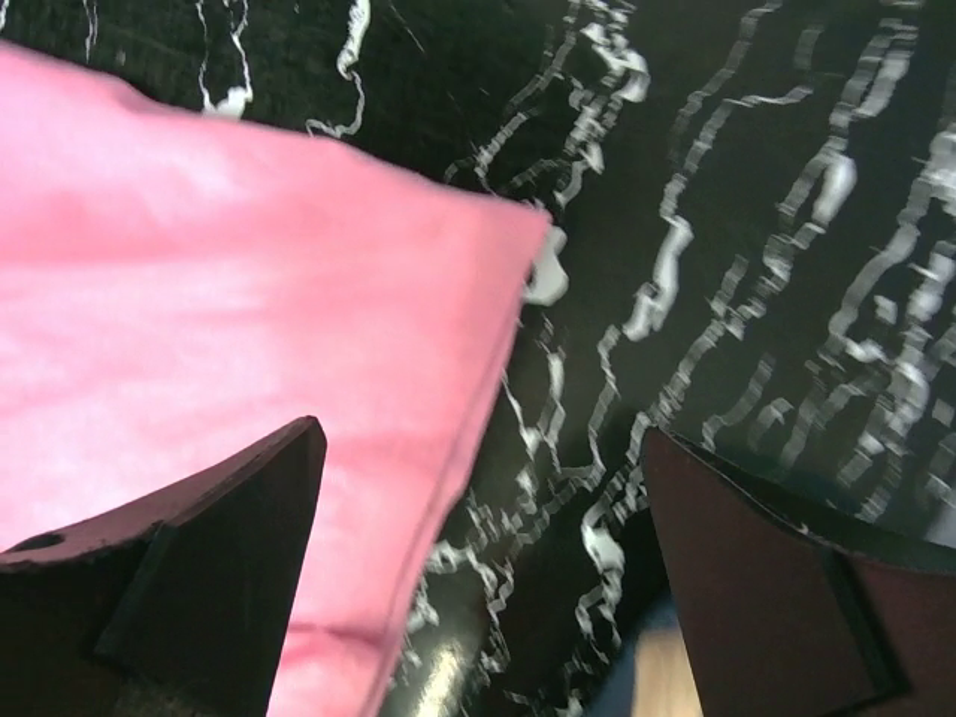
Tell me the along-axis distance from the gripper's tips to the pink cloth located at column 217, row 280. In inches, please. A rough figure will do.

The pink cloth located at column 217, row 280 is 3 inches ahead.

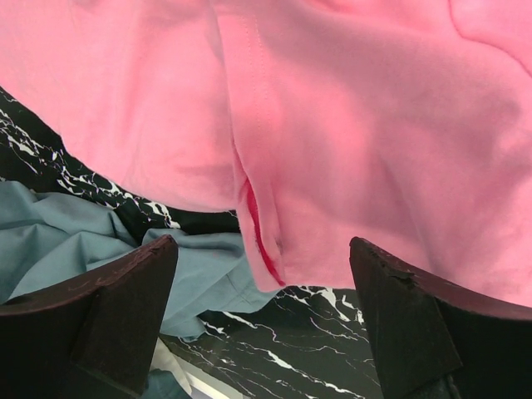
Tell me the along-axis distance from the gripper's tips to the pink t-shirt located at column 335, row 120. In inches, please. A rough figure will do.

The pink t-shirt located at column 335, row 120 is 2 inches ahead.

